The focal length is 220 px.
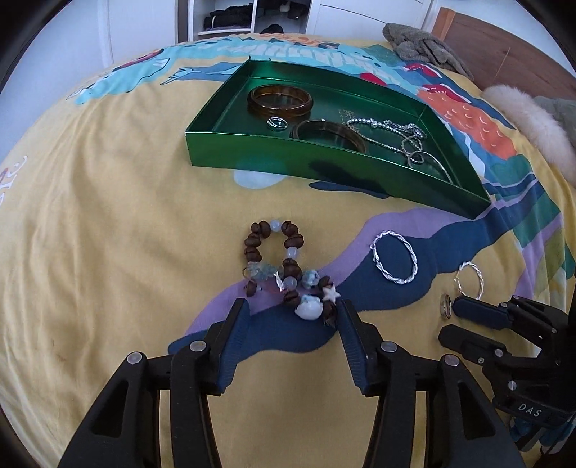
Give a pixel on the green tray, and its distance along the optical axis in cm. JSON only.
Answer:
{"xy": [324, 169], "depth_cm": 16.0}

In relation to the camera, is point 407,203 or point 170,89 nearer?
point 407,203

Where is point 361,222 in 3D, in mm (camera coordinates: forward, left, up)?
(152, -49, 16)

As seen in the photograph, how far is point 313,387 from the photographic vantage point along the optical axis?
4.02 inches

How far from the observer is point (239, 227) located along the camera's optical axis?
140mm

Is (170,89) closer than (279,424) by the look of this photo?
No

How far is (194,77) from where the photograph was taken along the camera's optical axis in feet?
0.823

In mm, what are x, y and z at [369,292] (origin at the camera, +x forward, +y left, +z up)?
(129, -47, -29)

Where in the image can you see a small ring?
(275,123)

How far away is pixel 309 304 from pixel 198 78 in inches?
14.10

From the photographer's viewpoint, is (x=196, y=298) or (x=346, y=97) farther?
(x=346, y=97)

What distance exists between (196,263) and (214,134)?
0.293 ft

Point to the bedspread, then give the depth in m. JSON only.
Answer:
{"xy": [108, 216], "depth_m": 0.129}

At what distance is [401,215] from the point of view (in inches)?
6.45

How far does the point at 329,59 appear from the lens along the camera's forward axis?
34.1cm

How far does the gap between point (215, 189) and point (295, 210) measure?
0.061m

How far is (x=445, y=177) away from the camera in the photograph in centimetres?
21.5

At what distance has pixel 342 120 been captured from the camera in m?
0.227

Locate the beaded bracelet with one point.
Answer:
(285, 265)

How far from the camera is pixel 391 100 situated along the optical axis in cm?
27.4

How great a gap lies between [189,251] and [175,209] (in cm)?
3.6
